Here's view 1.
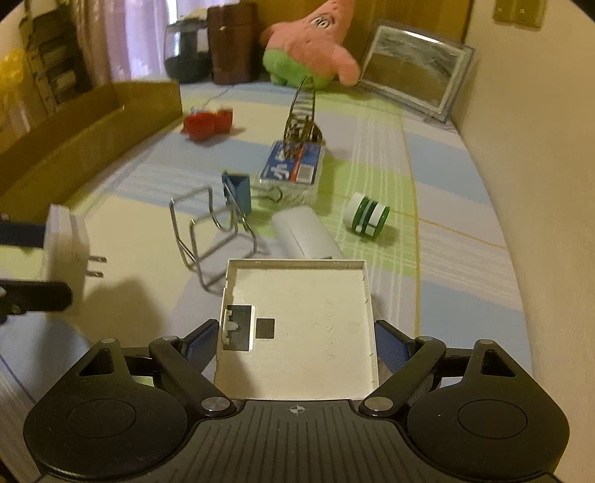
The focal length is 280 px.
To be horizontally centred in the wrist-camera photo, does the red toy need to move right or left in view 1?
right
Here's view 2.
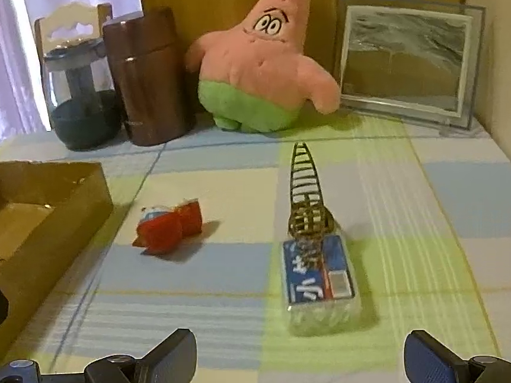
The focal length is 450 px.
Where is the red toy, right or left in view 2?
left
